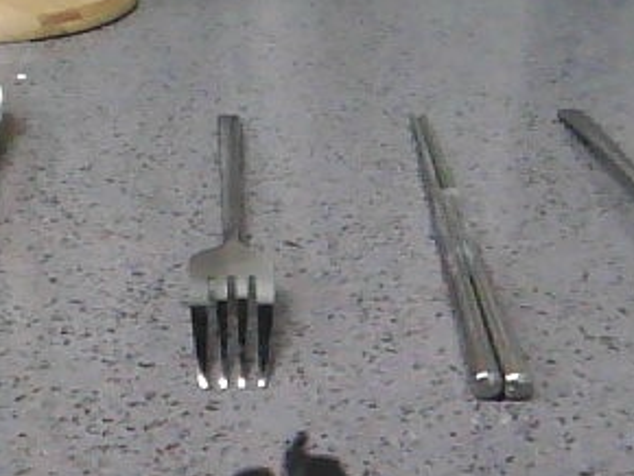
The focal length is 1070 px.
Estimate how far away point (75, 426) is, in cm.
25.5
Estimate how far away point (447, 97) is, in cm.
45.7
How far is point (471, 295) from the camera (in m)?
0.306
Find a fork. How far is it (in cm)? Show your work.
Position in the image: (228, 276)
Opposite edges: (194, 254), (262, 251)
Span in the image = √((262 - 194)² + (254 - 251)²) = 68 px
Real span ≈ 1.9 cm
Depth = focal length × real span / span in the image = 1070 × 1.9 / 68 = 29.9 cm
